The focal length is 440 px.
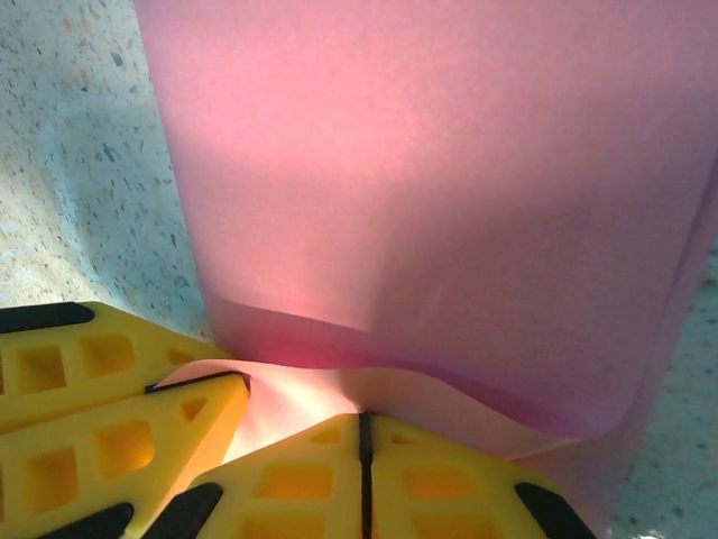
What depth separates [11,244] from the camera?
0.20 metres

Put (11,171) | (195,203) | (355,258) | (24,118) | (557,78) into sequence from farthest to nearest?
(11,171), (24,118), (195,203), (355,258), (557,78)

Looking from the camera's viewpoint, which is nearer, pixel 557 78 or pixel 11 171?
pixel 557 78

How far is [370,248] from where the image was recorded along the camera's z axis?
74 mm

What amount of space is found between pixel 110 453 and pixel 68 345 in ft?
0.08

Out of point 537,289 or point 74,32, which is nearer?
point 537,289

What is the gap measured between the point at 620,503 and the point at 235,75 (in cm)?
9.3

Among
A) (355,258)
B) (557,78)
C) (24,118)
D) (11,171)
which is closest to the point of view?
(557,78)

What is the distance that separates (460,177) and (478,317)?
0.071 ft

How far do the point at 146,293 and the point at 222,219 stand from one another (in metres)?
0.06

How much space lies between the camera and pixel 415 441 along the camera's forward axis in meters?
0.08

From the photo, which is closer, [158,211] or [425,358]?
[425,358]

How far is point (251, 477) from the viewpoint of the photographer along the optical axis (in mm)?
65

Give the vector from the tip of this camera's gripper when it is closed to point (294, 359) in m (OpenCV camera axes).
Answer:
(-0.016, -0.015, 0.006)

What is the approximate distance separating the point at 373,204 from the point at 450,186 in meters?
0.01

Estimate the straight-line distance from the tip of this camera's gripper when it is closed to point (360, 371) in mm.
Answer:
17

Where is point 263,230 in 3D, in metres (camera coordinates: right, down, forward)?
(-0.019, -0.009, 0.087)

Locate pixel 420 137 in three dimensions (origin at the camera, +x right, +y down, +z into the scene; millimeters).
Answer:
(8, -19, 61)

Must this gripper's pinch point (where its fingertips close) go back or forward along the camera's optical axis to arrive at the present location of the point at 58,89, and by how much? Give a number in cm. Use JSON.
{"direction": "forward", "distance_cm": 2.4}

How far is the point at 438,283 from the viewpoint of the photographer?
6.9 cm

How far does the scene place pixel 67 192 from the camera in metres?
0.14

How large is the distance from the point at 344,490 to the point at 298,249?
0.140ft

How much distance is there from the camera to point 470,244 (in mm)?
63

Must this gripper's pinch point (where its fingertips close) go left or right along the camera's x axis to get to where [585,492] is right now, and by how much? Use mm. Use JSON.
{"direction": "right", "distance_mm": 34}

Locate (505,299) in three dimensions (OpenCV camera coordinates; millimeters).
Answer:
(21, 4, 64)

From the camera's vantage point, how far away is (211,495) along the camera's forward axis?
0.06 metres

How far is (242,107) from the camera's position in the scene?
7.8 cm
